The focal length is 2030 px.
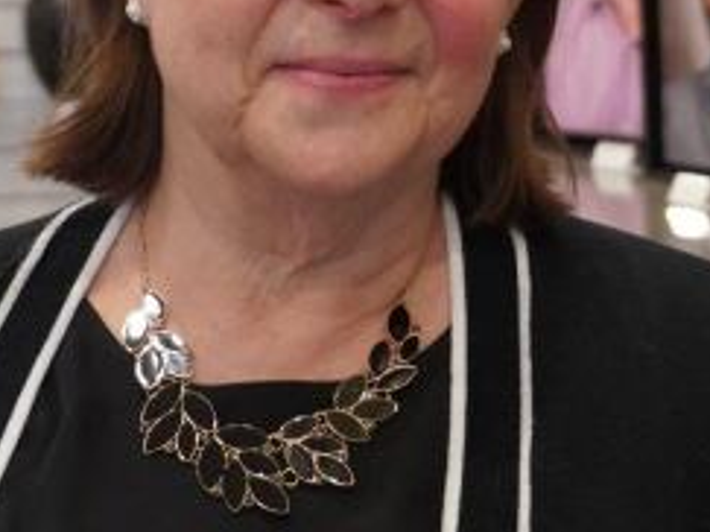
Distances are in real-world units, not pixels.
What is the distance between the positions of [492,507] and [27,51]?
7.03 ft

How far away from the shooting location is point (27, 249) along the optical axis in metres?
1.43

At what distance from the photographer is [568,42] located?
6.27ft

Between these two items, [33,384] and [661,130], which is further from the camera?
[661,130]

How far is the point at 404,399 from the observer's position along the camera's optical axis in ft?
4.32

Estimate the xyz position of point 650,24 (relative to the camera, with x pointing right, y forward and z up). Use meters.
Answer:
(0.26, 1.77, 0.21)

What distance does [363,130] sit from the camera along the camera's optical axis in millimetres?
1230

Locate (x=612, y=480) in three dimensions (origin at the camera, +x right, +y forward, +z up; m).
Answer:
(0.16, 1.28, -0.13)

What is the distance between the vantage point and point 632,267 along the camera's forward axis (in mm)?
1385

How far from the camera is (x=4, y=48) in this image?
3.37 m

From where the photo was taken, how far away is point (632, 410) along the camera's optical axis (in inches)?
51.2

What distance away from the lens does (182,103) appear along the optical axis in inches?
50.8

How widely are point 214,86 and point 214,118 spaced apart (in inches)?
1.0

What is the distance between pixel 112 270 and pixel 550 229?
0.30 metres

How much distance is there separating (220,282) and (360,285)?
92mm

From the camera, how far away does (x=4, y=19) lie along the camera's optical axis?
11.0ft

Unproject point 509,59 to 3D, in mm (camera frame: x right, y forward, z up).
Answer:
(111, 1449, 147)

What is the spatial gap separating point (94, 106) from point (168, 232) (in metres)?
0.11

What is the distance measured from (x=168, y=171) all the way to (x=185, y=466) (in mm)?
225
